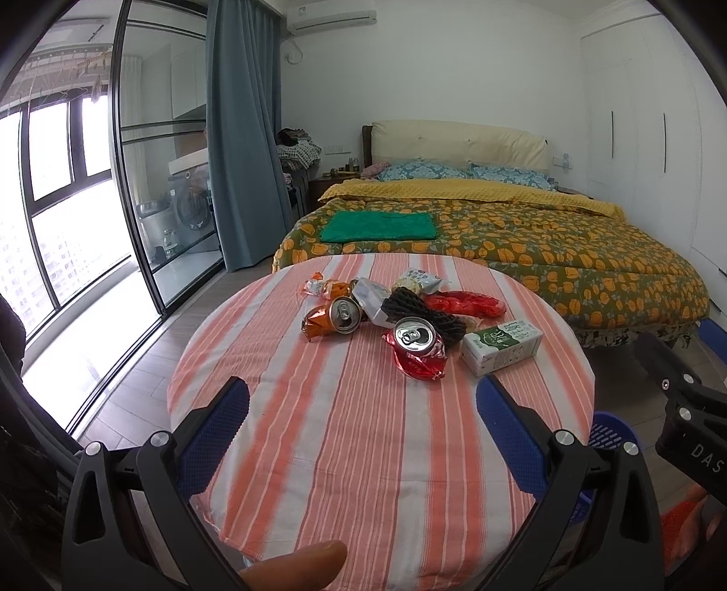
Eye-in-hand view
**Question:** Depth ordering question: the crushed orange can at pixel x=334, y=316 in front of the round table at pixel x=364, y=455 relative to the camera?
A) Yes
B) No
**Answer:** B

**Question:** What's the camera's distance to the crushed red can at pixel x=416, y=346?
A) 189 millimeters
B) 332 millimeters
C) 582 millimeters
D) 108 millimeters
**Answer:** B

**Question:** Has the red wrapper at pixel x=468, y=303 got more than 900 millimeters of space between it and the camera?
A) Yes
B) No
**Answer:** B

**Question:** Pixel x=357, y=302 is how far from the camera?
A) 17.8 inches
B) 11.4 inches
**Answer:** A

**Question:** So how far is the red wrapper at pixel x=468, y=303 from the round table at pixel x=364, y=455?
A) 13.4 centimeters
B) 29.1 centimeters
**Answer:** B

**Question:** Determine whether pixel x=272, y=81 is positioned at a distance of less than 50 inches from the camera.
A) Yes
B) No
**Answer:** B

